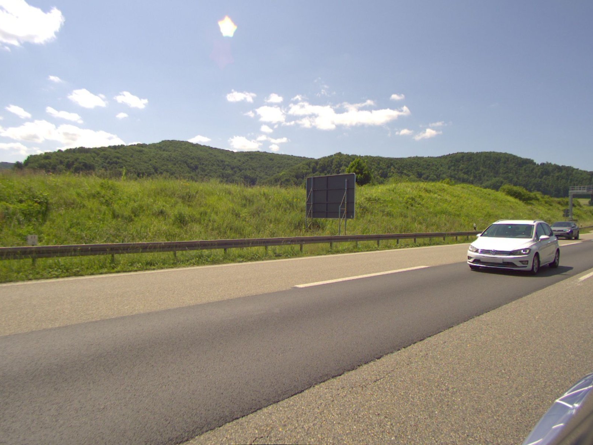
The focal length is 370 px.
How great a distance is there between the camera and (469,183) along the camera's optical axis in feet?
205

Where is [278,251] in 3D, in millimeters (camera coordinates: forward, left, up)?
(14869, 744, -1146)

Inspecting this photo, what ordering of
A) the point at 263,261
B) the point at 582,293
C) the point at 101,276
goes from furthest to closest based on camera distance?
the point at 263,261, the point at 101,276, the point at 582,293

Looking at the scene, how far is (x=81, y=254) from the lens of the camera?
995 cm

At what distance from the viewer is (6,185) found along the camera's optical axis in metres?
13.6

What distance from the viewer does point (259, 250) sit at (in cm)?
1426

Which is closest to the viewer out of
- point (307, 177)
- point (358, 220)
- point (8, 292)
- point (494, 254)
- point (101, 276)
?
point (8, 292)

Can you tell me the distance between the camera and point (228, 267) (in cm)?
1128

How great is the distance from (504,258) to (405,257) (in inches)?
179

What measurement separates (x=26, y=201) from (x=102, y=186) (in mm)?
3777

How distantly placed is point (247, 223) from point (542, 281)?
13.1m

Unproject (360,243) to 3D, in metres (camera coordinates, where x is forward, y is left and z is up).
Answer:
(19.59, -3.31, -1.03)

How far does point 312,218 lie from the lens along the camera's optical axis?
74.5 ft

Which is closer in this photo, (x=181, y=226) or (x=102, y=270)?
(x=102, y=270)

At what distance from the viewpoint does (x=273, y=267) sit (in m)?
11.5

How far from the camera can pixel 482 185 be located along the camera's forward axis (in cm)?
6213

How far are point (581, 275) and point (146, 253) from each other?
41.3ft

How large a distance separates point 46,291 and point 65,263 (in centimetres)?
242

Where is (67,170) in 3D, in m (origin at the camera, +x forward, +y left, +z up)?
(16.17, 10.47, 2.28)

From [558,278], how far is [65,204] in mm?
16431

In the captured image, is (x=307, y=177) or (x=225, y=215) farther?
(x=307, y=177)

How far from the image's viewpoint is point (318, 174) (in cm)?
2202

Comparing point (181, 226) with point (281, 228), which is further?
point (281, 228)
